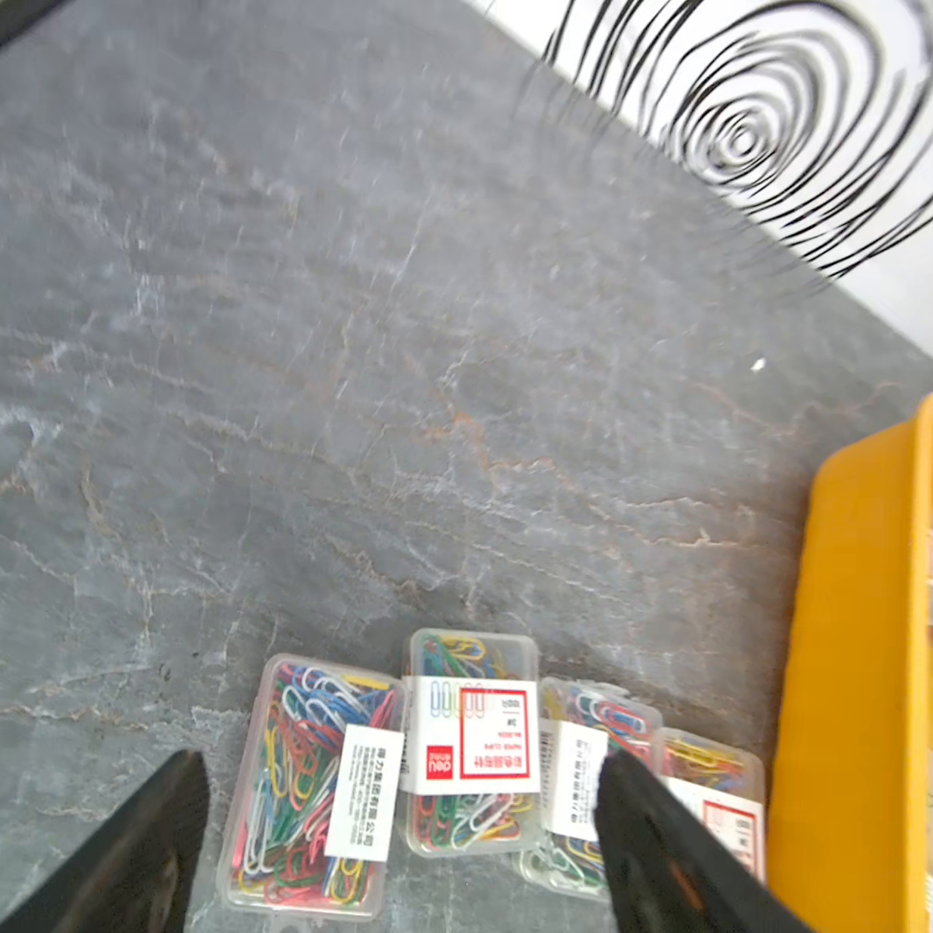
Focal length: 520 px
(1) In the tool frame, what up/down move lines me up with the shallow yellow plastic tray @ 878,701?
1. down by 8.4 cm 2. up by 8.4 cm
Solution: 1.
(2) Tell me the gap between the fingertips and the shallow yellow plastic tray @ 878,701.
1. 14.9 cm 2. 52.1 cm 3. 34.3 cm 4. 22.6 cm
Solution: 4.
